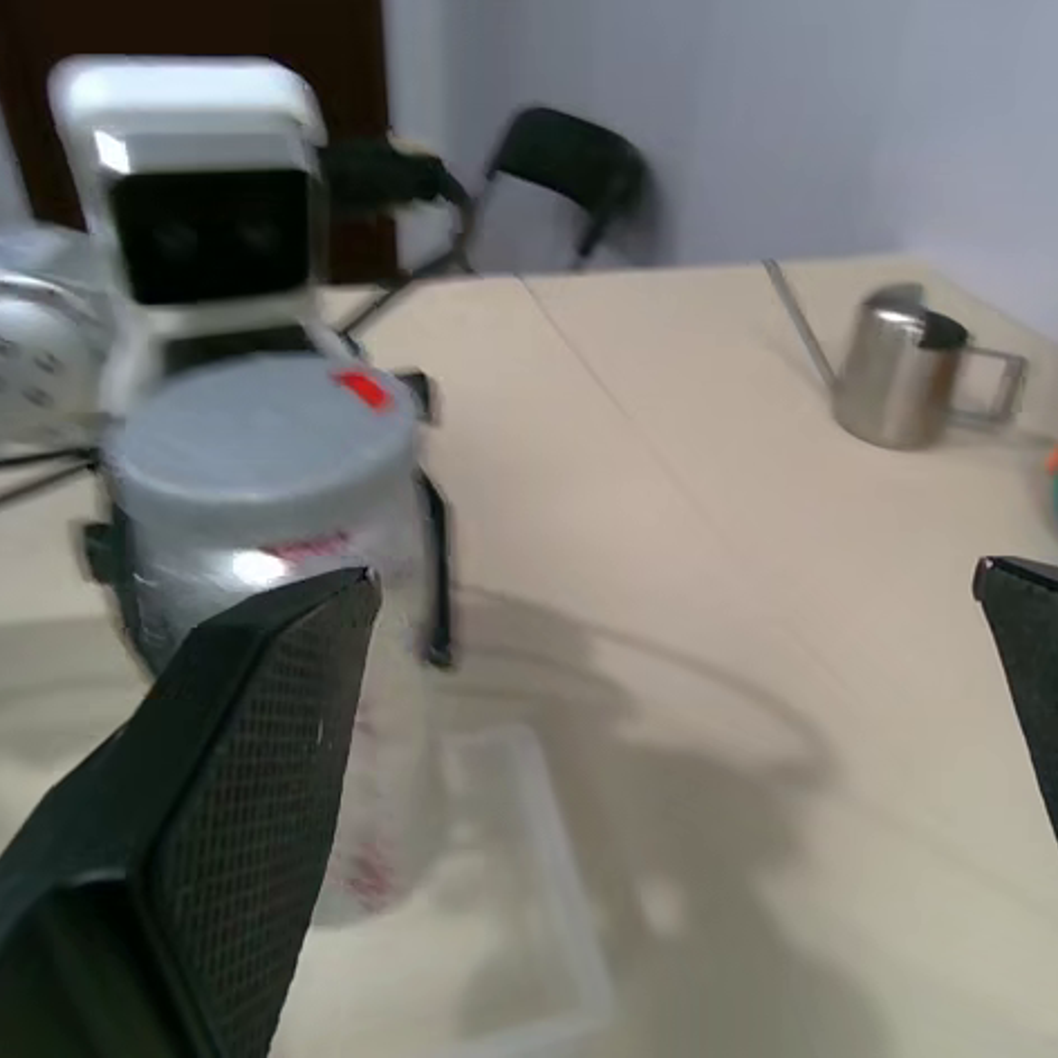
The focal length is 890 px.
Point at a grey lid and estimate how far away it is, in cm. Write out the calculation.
Position in the image: (261, 451)
Edge pixels: (110, 472), (416, 426)
Size in the image = sqrt((416 - 110)**2 + (472 - 426)**2) = 309 px
Actual size ~ 5.4 cm
Depth = focal length * actual size / size in the image = 890 * 5.4 / 309 = 15.6 cm
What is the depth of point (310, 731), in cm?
8.2
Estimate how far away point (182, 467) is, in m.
0.153
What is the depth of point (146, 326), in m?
0.197
